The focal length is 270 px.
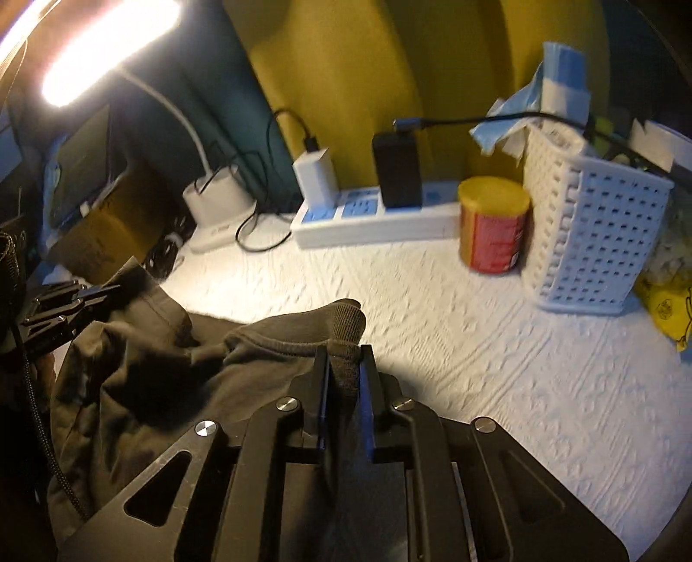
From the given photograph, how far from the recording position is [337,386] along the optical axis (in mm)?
111

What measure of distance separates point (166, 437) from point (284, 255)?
0.679 feet

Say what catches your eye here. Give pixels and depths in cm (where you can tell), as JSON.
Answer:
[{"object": "white power strip", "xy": [376, 221], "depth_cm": 23.7}, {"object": "garment", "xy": [173, 381], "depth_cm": 15.7}, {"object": "white basket", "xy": [593, 234]}, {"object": "gold lid", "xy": [494, 195], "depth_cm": 16.4}, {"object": "yellow bag", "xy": [666, 298]}]

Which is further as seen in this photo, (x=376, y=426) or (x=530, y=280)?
(x=530, y=280)

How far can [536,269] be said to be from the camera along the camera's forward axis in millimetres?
150

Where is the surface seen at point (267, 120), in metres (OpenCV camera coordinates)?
(-0.085, -0.186, 0.256)

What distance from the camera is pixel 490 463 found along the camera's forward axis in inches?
1.93

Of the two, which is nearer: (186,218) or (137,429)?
(137,429)

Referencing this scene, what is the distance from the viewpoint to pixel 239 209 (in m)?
0.342

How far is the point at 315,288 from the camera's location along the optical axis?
0.228 metres

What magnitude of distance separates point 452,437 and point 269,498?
0.177 ft

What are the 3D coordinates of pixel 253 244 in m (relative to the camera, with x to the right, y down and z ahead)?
(-0.106, -0.047, 0.305)

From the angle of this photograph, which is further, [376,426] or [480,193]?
[480,193]

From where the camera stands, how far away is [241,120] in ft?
0.847

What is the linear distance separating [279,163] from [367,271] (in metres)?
0.185

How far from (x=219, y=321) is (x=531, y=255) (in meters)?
0.261

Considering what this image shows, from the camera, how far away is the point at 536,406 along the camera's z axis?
4.45 inches

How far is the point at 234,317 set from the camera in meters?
0.226
